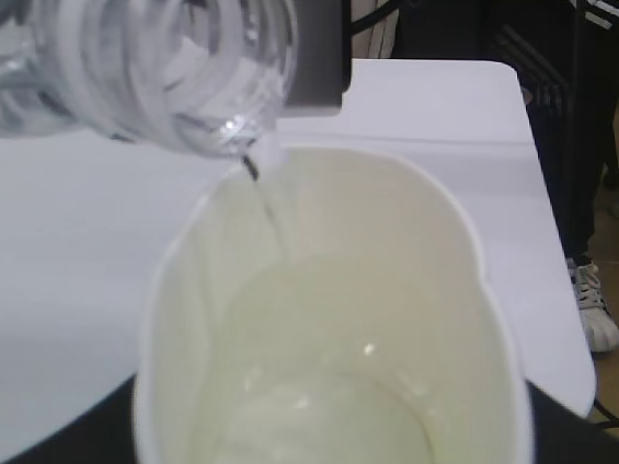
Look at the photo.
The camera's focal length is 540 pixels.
* **depth at the surface at (531, 450):** 0.070 meters
* **lens-to-surface at (117, 431) distance:** 0.077 meters
* **dist the surface at (577, 430) to the surface at (119, 449):** 0.062 meters
* **the surface at (582, 425) z-depth:** 0.077 meters
* **camera range to the surface at (583, 445):** 0.071 meters
* **distance from camera to the surface at (577, 430):** 0.075 meters
